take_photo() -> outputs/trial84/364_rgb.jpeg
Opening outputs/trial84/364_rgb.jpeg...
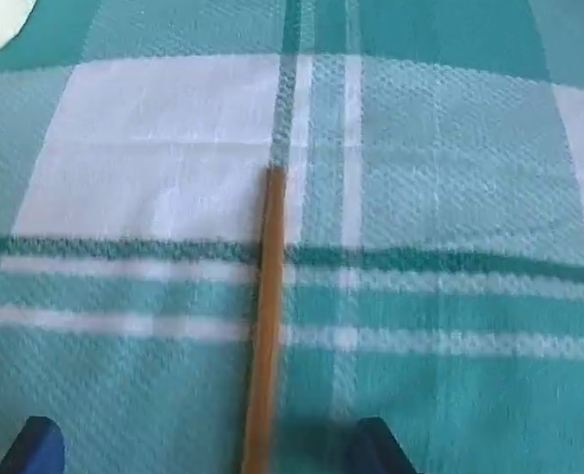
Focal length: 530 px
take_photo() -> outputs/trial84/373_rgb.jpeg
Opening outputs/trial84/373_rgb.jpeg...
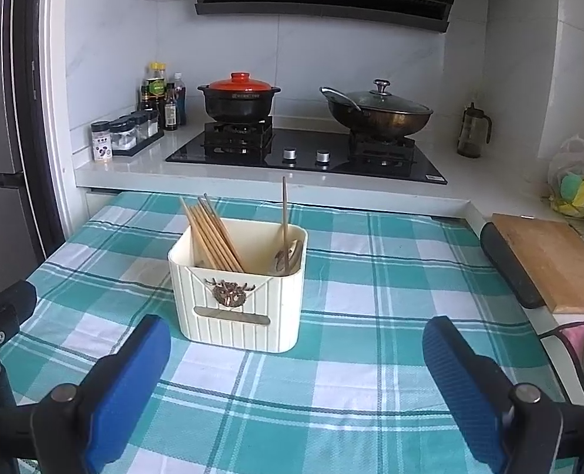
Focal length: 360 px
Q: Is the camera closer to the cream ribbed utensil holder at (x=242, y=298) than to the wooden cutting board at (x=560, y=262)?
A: Yes.
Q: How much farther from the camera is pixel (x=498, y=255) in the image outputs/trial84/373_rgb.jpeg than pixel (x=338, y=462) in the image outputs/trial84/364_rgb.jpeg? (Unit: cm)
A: 49.5cm.
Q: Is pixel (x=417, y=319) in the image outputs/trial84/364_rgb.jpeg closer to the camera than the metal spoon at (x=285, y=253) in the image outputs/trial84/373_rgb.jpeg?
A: Yes.
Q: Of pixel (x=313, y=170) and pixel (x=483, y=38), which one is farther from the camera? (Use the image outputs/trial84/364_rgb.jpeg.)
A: Pixel (x=483, y=38).
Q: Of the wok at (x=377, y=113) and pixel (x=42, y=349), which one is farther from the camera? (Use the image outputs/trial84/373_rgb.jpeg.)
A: The wok at (x=377, y=113).
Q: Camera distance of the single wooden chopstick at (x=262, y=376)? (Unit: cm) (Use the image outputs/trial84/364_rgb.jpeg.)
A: 12.7cm.
